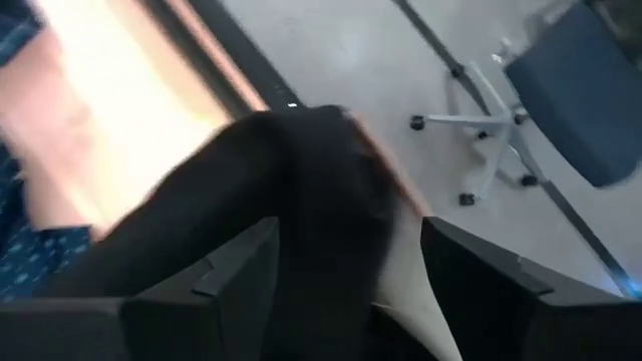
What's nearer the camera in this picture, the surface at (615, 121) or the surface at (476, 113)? The surface at (615, 121).
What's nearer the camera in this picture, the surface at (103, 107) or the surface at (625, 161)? The surface at (103, 107).
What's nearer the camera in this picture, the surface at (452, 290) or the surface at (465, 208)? The surface at (452, 290).
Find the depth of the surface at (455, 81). About 1.575 m.
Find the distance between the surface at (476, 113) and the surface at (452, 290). About 1.688 m.
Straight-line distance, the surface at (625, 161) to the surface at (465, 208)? About 0.573 m.
